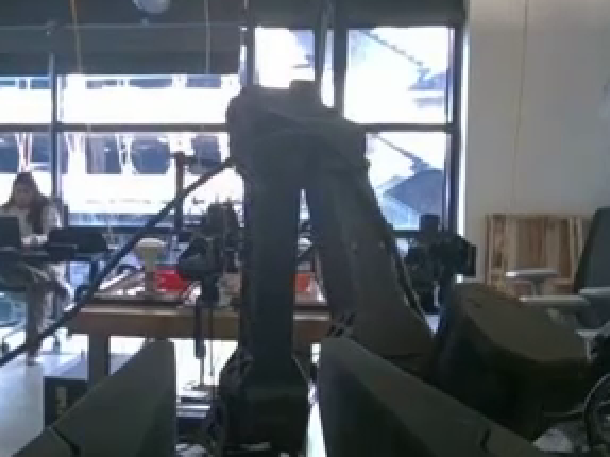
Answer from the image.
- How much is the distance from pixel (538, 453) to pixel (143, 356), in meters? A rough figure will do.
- Roughly 0.05 meters.
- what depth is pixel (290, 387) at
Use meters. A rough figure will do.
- Looks like 0.61 meters.
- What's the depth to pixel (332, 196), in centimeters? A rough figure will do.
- The depth is 50 centimeters.
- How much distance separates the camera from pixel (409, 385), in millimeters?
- About 90 millimeters from the camera.
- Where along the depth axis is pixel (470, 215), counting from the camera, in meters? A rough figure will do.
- Approximately 4.73 meters.
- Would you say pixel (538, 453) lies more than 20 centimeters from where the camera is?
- no
